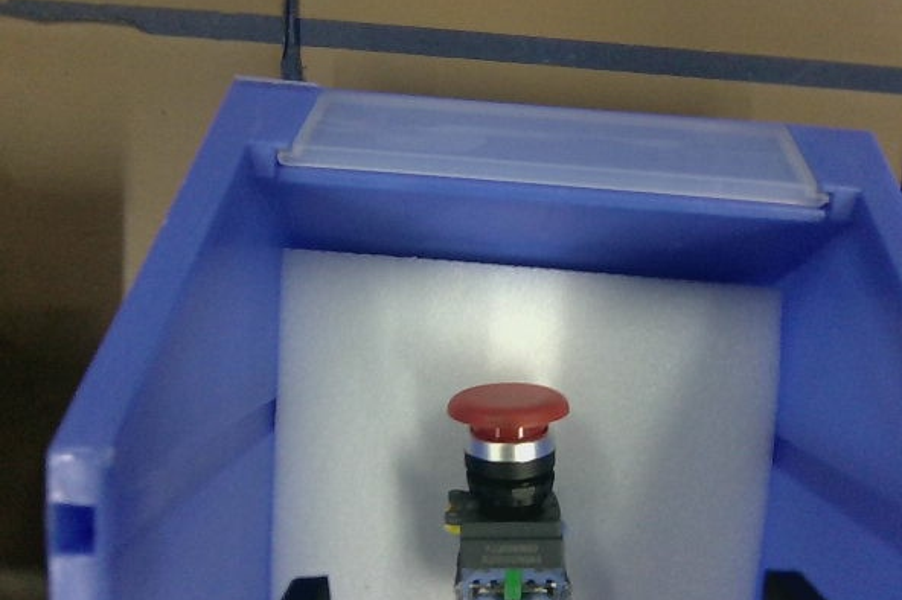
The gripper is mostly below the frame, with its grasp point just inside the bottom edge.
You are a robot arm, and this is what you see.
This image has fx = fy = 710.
Input: Ignoring left-right and up-down, how far ahead of the fingers along the tool axis is the red-capped button? Reply in plain English.
Output: Around 5.7cm forward.
Input: Up or down, in the image from the gripper's camera, to point the fingers at the red-capped button? Reply in plain English.
Output: Needs to go up.
Input: distance left right from fingers to the red-capped button? Reply in plain English.
Output: 0.8cm to the left or so.
